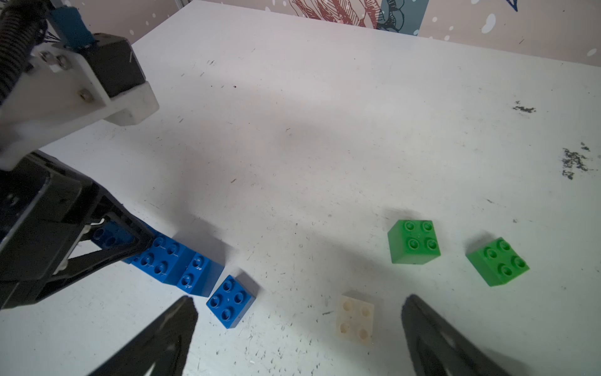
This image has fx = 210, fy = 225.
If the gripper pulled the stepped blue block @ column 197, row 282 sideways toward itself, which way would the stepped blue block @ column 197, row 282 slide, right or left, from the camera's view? right
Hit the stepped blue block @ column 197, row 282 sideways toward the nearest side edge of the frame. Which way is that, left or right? left
